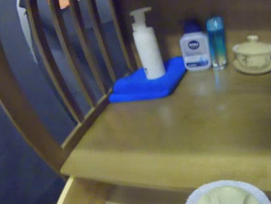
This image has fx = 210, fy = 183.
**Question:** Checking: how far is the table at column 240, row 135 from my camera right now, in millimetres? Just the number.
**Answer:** 238

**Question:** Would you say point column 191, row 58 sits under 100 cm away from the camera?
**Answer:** Yes

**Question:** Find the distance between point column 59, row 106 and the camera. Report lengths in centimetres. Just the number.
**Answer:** 37.9

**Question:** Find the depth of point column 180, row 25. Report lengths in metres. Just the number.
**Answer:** 0.444

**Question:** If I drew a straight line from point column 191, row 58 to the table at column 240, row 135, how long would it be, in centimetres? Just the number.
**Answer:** 25.7

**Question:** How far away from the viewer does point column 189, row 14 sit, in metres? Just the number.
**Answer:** 0.418

